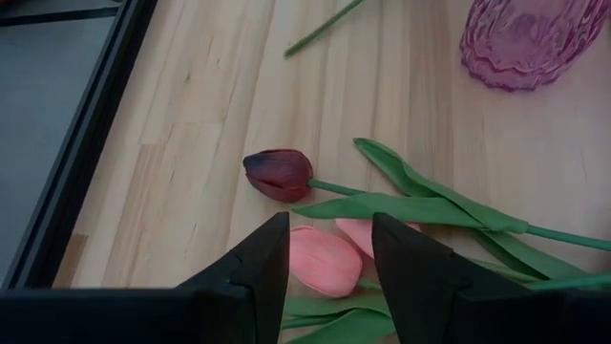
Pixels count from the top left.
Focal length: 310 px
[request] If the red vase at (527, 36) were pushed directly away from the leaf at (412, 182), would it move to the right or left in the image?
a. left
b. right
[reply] b
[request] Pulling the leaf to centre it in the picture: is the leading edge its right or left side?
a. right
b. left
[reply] b
